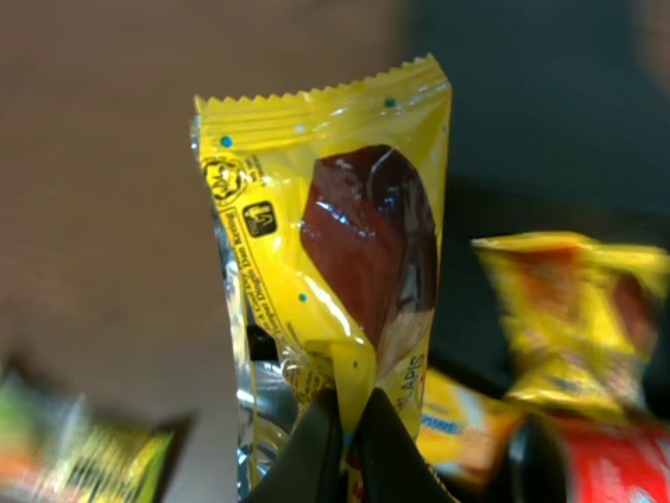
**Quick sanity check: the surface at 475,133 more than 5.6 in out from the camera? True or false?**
true

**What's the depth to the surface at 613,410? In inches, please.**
9.6 in

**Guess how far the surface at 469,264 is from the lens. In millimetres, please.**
294 mm

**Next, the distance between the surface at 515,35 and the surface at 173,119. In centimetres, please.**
26.2 cm

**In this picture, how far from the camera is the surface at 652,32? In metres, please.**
0.350 m

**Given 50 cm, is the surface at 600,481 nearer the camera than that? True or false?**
true

